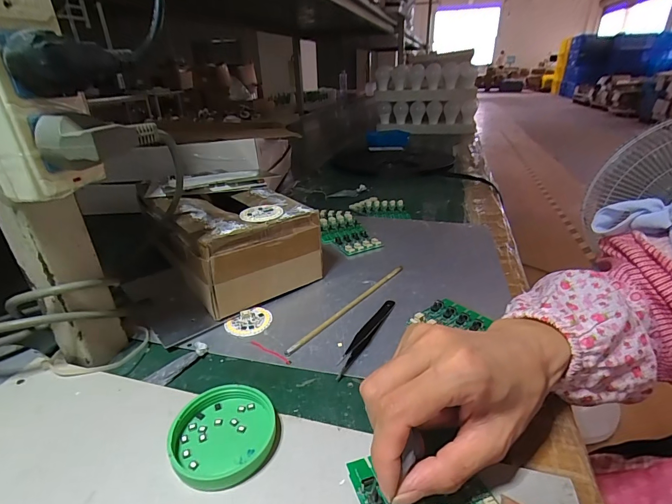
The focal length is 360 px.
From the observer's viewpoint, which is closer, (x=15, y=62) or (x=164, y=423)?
(x=15, y=62)

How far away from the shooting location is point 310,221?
0.385 m

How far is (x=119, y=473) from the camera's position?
0.712 ft

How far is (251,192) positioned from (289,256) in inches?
4.85

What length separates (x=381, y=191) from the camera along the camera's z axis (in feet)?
2.455

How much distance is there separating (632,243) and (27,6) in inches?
18.26

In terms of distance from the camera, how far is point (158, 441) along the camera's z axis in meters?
0.234

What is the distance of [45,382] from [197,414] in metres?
0.131

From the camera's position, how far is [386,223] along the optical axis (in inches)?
22.65

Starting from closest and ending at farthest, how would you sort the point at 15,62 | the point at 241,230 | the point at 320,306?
the point at 15,62 < the point at 241,230 < the point at 320,306

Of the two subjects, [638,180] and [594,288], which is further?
[638,180]

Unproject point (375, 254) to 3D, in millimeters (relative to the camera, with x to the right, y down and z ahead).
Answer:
(53, 4, 482)

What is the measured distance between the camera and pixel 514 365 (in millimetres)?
197

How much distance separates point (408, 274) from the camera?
0.427m

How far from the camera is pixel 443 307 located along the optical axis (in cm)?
35.8

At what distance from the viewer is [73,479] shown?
0.213m

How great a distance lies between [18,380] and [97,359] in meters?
0.052

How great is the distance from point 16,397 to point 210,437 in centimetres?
15.8

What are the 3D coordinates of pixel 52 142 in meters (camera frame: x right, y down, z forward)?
(-0.163, -0.062, 0.207)

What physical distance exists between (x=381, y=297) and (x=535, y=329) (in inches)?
6.51

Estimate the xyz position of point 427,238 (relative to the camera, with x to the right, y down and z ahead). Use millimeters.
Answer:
(133, -20, 524)

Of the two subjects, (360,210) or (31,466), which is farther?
(360,210)

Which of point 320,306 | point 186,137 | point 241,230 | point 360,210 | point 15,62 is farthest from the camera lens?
point 186,137
